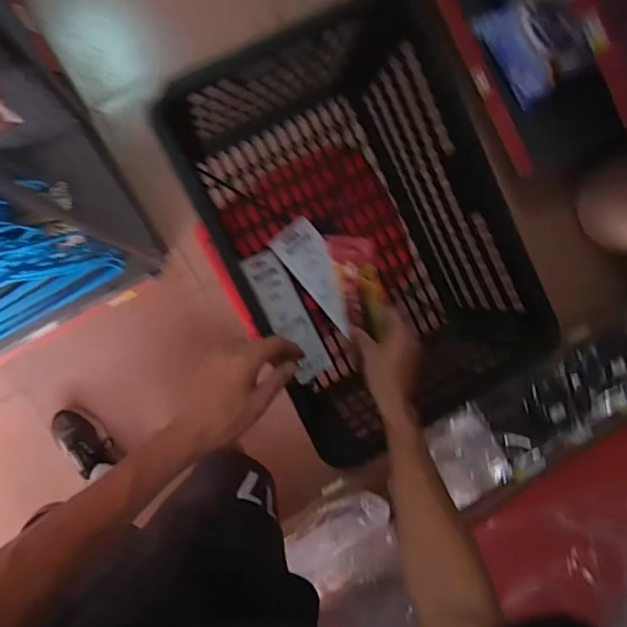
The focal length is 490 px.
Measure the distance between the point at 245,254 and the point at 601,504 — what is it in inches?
24.02

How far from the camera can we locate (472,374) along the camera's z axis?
2.310 feet

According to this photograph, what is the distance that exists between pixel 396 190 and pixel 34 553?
720 mm

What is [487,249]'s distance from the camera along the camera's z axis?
675 millimetres

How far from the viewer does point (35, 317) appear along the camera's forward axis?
109.7 centimetres

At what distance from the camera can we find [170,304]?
1.279 metres

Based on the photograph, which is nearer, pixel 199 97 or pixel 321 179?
pixel 199 97

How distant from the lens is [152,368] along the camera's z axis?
4.269 ft

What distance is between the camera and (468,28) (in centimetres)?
123.3

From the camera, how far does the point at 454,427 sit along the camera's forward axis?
1142 millimetres

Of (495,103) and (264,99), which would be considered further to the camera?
(495,103)

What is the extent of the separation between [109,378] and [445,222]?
94.1 cm

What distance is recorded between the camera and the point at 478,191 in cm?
63.7

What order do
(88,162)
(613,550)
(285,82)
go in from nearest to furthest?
(613,550) < (285,82) < (88,162)

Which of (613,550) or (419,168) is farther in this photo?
(419,168)

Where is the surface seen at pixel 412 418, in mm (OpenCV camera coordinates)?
(113, 119, 556)

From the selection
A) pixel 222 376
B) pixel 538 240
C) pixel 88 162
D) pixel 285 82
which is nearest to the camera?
pixel 222 376

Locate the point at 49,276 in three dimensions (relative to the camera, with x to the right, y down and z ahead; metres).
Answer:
(-0.574, -0.081, 1.062)

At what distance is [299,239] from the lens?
81.3 centimetres

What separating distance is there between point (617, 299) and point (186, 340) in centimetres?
110.6

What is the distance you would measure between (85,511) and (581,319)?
1.338 meters

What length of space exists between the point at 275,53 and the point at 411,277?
432mm

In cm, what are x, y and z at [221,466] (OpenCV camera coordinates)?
(-14.2, 23.6, 75.0)
